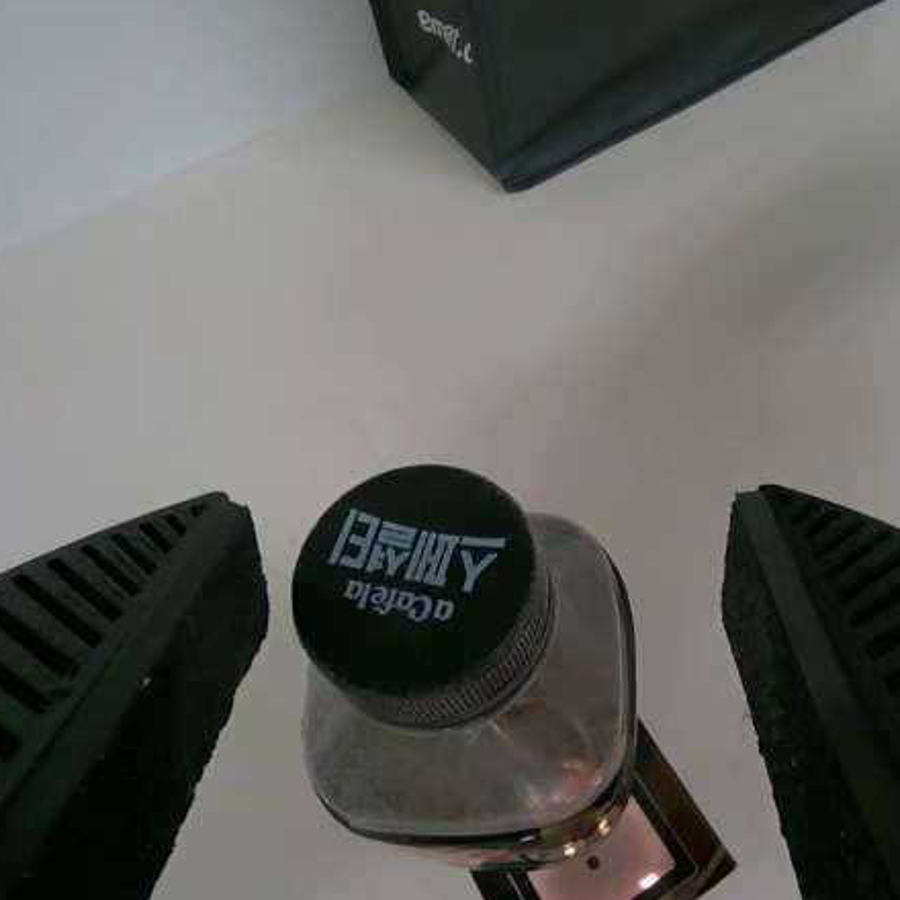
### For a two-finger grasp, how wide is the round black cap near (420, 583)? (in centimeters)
roughly 3.8 centimeters

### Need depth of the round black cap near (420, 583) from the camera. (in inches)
roughly 4.8 inches

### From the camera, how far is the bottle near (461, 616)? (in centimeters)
roughly 11.9 centimeters

